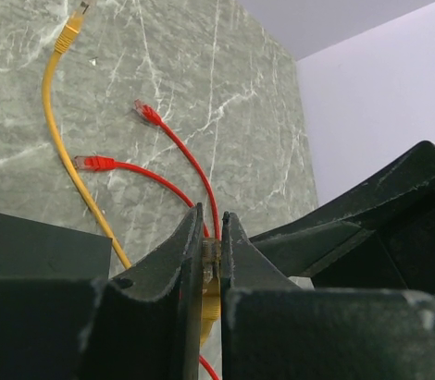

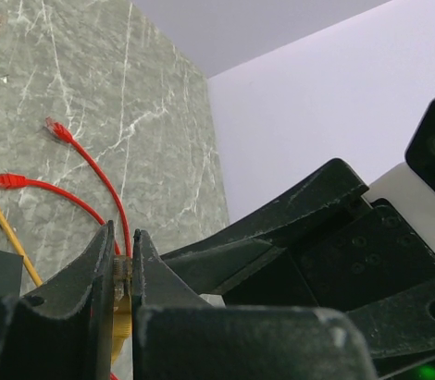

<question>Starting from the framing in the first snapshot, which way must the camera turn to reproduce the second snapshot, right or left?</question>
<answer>Right.</answer>
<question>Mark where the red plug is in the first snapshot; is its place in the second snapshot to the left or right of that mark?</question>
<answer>Left.</answer>
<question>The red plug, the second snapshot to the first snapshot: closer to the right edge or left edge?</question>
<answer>Right edge.</answer>
